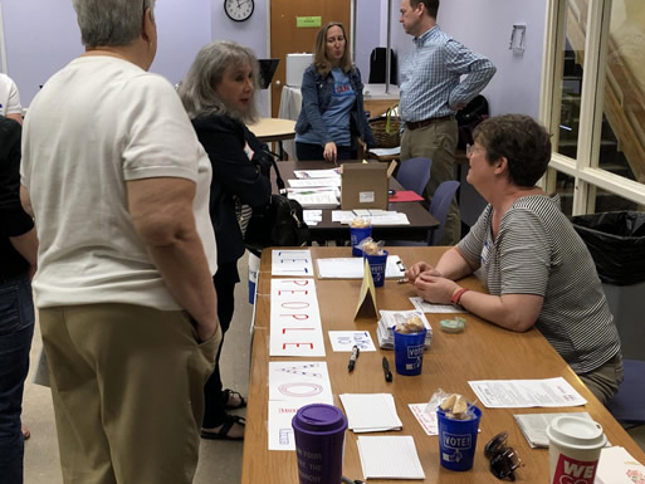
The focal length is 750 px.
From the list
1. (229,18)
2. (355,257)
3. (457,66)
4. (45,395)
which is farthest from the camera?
(229,18)

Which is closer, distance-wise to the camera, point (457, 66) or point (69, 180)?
point (69, 180)

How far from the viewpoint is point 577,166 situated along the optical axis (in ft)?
13.9

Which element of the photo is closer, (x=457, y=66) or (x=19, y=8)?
(x=457, y=66)

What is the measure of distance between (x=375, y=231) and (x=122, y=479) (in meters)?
1.82

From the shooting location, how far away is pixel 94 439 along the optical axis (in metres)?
1.63

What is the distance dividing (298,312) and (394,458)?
0.77m

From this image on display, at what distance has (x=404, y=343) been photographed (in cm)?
176

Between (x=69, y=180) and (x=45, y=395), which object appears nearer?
(x=69, y=180)

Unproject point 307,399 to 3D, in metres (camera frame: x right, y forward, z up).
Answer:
(-0.03, 1.65, -0.34)

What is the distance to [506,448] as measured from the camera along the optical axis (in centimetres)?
143

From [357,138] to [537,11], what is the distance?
1.34 metres

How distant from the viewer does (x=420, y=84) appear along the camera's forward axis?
4802 millimetres

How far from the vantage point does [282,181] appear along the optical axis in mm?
3727

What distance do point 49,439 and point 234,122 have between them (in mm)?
1498

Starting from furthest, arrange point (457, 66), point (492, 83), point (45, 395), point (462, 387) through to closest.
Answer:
point (492, 83)
point (457, 66)
point (45, 395)
point (462, 387)

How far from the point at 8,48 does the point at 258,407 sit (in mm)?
9452

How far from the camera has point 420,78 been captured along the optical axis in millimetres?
4790

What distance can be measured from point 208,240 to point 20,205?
0.56 meters

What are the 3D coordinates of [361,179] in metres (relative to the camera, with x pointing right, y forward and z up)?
(0.17, 3.39, 0.28)

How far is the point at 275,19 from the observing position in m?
9.45

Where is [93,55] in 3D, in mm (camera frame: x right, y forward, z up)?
(-452, 1460, 368)

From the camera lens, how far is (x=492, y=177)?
220 centimetres
